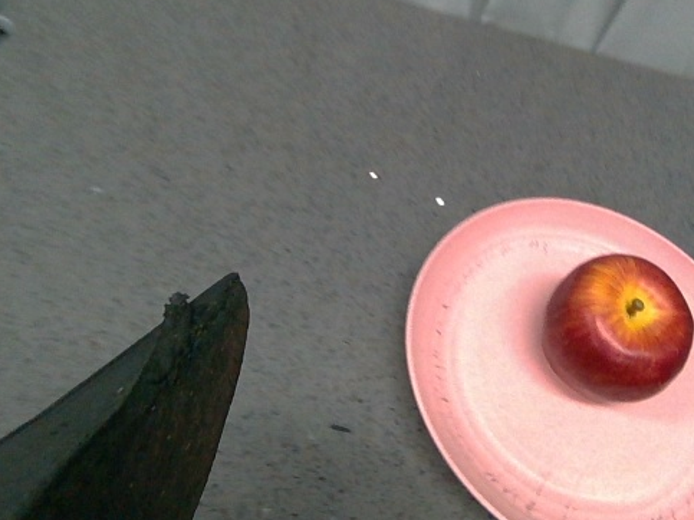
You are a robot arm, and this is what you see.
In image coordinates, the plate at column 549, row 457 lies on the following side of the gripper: right.
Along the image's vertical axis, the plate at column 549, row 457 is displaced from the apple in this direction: down.
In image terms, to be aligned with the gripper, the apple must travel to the left.
